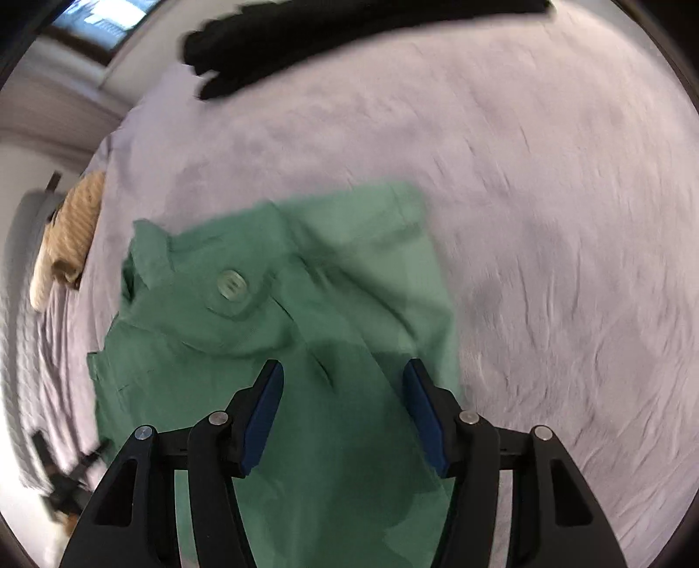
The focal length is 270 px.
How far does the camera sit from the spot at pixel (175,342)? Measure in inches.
Roughly 5.9 in.
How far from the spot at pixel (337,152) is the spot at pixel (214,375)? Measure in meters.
0.145 m
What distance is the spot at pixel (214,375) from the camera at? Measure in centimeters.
Looks like 14.2 cm.
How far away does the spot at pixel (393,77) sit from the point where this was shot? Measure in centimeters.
The spot at pixel (393,77) sits about 12.3 cm away.
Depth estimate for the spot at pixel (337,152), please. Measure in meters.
0.130 m.
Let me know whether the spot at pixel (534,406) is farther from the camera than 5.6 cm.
yes
